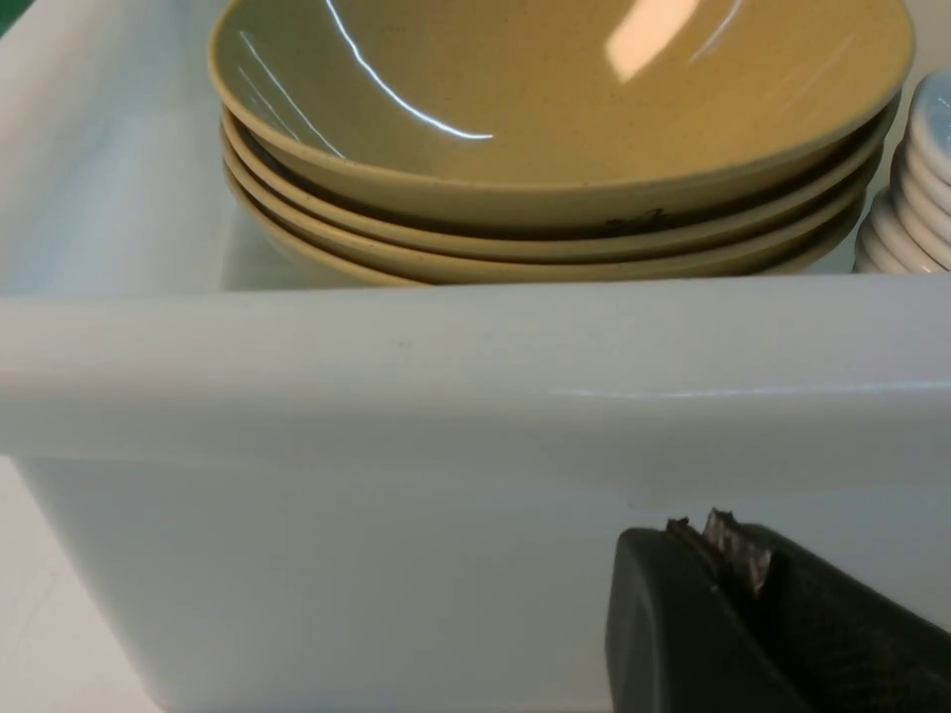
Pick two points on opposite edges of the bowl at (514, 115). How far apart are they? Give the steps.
Actual size ≈ 17.3 cm
Edge pixels: (236, 115), (875, 115)
Apparent size = 875 - 236 = 639 px
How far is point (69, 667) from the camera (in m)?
0.266
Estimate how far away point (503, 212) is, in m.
0.230
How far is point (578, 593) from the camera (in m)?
0.196
